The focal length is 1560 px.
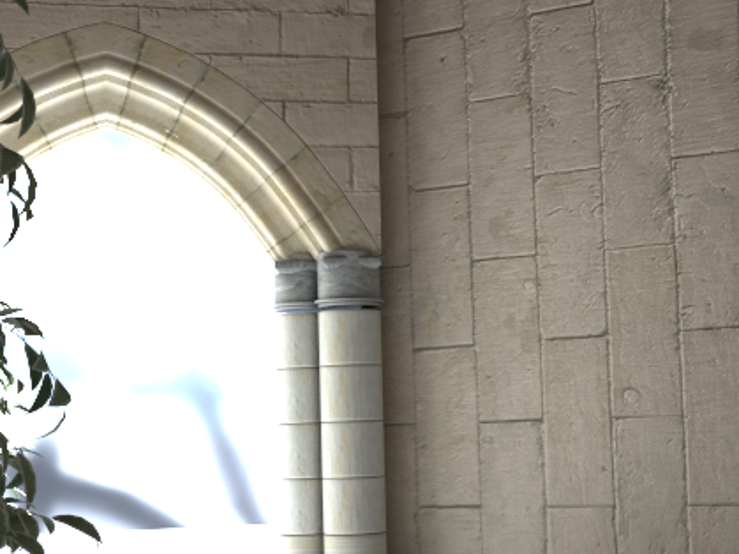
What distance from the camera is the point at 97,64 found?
6469 millimetres

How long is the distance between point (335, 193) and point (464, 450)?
1.20 meters

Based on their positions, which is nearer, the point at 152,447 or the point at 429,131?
the point at 429,131

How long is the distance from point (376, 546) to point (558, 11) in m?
2.32

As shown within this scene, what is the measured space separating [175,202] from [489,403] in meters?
2.57

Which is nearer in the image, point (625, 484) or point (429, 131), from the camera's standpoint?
point (625, 484)

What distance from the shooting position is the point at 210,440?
8.23m

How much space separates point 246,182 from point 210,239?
5.62 feet

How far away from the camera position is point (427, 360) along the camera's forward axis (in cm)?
665

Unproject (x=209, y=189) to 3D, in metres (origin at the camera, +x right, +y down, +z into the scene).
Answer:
(-0.83, -0.45, 8.38)

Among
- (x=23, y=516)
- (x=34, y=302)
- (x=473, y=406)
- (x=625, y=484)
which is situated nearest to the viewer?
(x=23, y=516)

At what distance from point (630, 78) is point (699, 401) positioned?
1319mm

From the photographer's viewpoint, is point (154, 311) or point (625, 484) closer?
point (625, 484)

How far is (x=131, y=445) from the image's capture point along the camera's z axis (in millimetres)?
8161

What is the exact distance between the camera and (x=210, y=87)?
654 cm

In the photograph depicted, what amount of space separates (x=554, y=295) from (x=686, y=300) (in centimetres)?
59

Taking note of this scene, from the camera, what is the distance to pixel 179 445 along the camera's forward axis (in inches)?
323

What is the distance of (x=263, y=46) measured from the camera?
6.59 m

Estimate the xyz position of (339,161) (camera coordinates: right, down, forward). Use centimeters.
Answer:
(-12, -48, 659)

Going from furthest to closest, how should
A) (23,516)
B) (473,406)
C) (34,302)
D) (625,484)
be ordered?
(34,302) > (473,406) > (625,484) > (23,516)

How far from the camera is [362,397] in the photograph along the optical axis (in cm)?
646

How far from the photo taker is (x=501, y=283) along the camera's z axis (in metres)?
6.47

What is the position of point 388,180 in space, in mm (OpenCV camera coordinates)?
(88, -415, 6842)
